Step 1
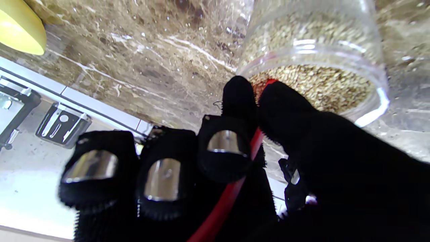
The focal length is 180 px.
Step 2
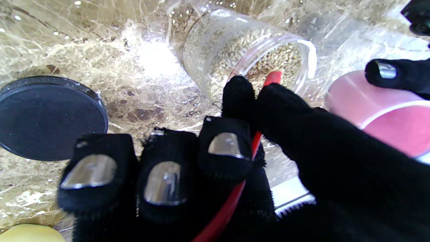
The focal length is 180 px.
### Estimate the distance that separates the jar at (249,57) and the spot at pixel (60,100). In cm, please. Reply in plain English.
Close to 15.2 cm.

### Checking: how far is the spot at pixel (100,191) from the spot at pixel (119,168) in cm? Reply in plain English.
0.9 cm or so.

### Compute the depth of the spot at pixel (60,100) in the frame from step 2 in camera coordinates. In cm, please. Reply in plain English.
Around 14.9 cm.

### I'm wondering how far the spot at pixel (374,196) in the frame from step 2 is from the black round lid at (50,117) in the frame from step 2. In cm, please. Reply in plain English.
About 20.7 cm.

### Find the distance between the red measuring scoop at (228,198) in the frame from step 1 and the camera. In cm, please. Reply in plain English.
Close to 7.4 cm.

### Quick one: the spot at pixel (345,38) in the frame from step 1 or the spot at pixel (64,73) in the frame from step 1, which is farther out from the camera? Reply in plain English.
The spot at pixel (64,73) in the frame from step 1 is deeper.

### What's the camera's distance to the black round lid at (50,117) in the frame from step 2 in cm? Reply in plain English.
It's about 15.3 cm away.

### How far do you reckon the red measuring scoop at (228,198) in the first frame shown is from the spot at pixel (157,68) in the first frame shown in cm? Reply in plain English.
It's about 24.1 cm.

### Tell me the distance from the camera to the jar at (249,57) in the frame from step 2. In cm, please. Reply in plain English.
It's roughly 12.2 cm from the lens.

